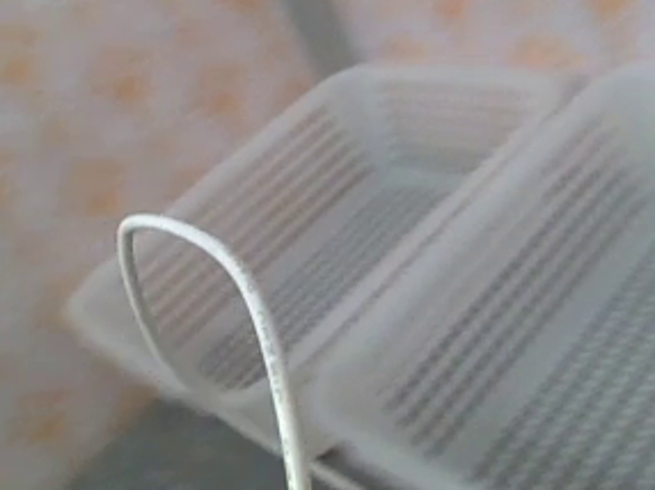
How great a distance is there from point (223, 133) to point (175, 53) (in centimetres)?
8.4

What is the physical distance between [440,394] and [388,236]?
0.24m

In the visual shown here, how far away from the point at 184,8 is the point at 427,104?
218mm

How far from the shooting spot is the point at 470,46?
2.386 feet

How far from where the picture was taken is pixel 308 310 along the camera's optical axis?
2.367 ft

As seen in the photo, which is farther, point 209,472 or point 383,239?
point 383,239

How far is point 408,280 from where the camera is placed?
1.720ft

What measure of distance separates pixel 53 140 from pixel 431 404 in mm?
359

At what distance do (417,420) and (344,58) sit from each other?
41.5 cm

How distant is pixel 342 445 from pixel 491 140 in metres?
0.35

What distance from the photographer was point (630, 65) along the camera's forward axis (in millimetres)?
608

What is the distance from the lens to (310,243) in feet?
2.60

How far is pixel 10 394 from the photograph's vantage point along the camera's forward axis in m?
0.70

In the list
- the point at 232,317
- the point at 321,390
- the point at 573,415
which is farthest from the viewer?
the point at 232,317

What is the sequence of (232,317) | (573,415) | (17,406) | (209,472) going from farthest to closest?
(232,317), (17,406), (209,472), (573,415)

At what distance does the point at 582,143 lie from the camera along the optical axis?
23.27 inches

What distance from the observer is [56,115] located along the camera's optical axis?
2.241 feet

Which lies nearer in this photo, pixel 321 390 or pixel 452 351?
pixel 321 390

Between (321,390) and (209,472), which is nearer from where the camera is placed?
(321,390)

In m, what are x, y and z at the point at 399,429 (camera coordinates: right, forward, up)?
(0.041, 0.514, -0.105)

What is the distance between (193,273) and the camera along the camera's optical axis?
0.74 metres

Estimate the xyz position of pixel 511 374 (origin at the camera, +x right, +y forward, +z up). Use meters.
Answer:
(0.114, 0.558, -0.080)

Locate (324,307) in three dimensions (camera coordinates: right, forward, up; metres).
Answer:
(-0.003, 0.714, -0.050)
